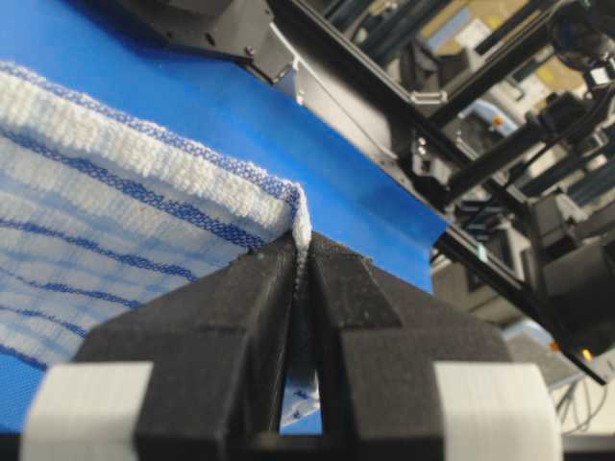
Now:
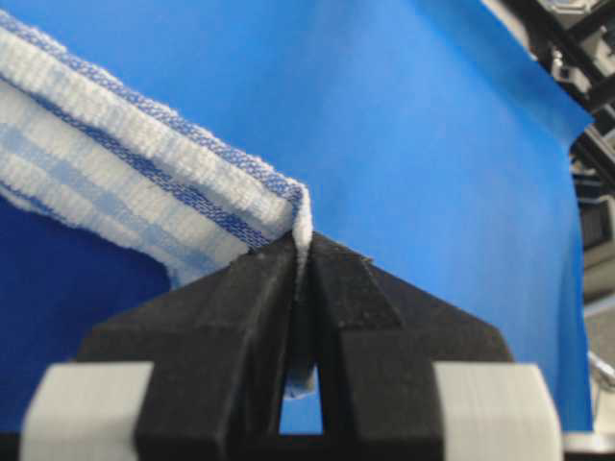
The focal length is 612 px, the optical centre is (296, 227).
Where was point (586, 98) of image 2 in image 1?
[447, 190]
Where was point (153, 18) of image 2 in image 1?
out of view
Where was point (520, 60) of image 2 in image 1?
[374, 176]
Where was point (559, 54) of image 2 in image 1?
[423, 142]
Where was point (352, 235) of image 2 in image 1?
hidden
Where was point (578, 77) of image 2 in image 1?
[439, 169]
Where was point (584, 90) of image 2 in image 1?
[445, 182]
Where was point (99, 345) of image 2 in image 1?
on the gripper
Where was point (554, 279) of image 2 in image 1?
hidden
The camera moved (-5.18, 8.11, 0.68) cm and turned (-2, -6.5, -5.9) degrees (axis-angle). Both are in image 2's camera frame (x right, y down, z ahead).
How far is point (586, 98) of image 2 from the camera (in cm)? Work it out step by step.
In image 1: (447, 190)
Lens distortion: small
With the camera's turn undone = (447, 190) rotated by (2, 6.5, 5.9) degrees = (528, 187)
Disparity in y = 187 - 98 = 89 px
Pixels from centre = 187 - 227 = -40 px
Depth = (focal length * move down - pixels from centre * move ahead) / disparity = (612 * 8.11 - (-40) * 0.68) / 89 = (4963.32 - (-27.2)) / 89 = 4990.52 / 89 = 56.1 cm
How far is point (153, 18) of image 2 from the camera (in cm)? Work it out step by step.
In image 1: out of view, so can't triangulate
Estimated depth: about 26.4 cm
